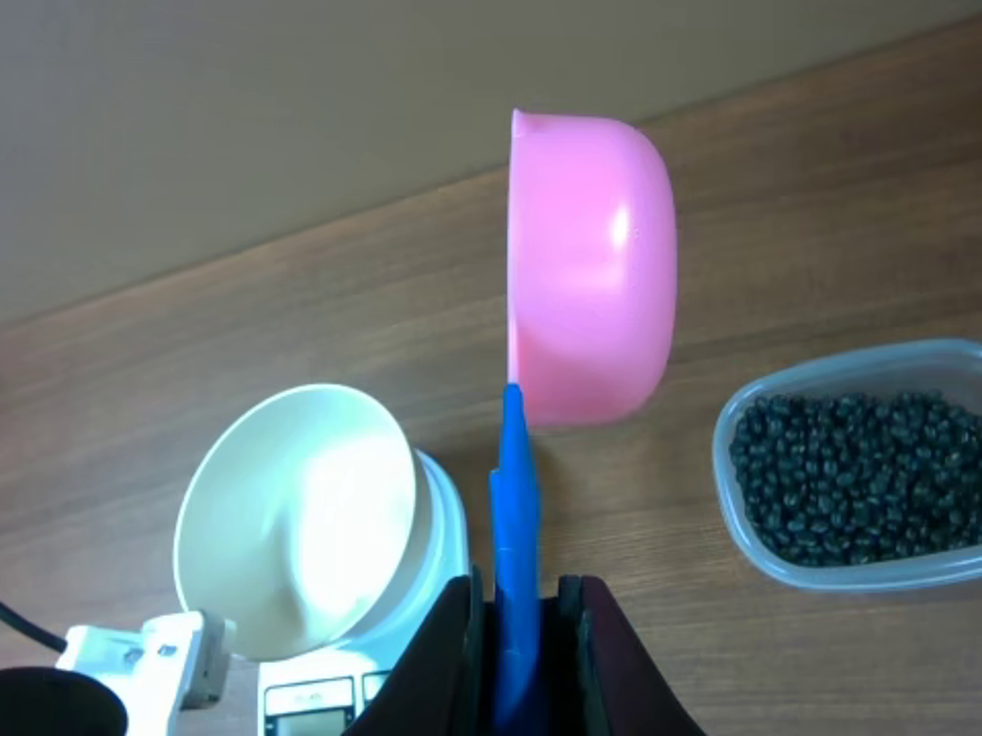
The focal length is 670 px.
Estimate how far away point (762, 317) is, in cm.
46.6
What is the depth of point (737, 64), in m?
0.54
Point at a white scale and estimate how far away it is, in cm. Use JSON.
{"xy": [320, 685], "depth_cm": 42.7}
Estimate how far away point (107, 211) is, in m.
0.61
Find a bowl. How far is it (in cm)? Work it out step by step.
Pixel: (960, 369)
Endpoints: (876, 347), (916, 587)
Apparent span = √((916 − 876)² + (587 − 347)²) = 243 px
Physical span ≈ 12.3 cm
Depth = focal length × physical span ÷ apparent span = 670 × 12.3 ÷ 243 = 33.9 cm
